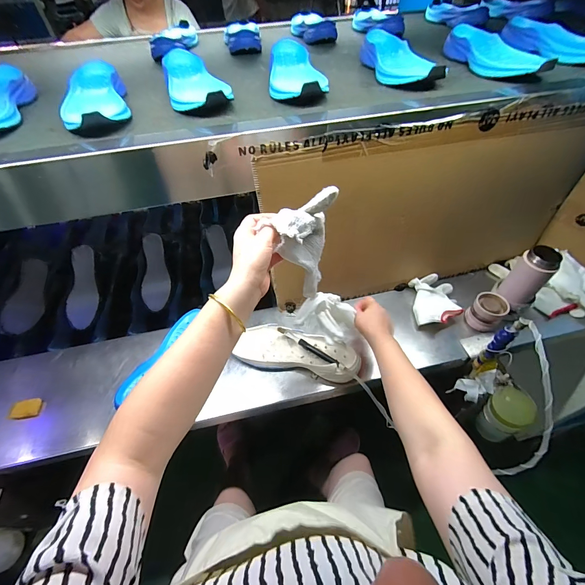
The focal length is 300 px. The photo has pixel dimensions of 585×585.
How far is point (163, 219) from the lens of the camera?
3.913ft

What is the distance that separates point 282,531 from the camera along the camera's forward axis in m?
0.243

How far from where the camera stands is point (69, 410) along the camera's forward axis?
0.644 meters

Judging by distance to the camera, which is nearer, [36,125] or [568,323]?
[36,125]

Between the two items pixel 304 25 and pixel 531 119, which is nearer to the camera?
pixel 531 119

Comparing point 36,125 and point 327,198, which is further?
point 36,125

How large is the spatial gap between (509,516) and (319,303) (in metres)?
0.337

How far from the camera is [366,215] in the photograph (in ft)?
1.942

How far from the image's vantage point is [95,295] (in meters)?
0.849

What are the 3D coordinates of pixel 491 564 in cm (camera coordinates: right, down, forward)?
(14.5, 19.9, 22.2)

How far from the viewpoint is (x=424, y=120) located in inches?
18.89

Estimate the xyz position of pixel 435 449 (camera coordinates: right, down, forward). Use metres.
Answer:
(0.162, 0.179, 0.344)

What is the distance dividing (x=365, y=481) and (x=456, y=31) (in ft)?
3.286

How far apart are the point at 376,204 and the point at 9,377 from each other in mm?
876

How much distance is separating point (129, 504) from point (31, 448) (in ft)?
1.810

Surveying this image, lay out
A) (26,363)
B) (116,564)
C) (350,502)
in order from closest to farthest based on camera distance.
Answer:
(116,564) → (350,502) → (26,363)

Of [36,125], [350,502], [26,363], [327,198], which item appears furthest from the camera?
[26,363]

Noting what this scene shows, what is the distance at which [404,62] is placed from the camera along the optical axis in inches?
22.64

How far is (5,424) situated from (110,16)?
160.4 cm

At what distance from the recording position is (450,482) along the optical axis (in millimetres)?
298

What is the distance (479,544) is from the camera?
23.6cm

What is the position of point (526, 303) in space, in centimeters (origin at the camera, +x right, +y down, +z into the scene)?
(52.5, 2.4, 68.0)

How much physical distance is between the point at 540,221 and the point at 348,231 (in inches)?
19.75
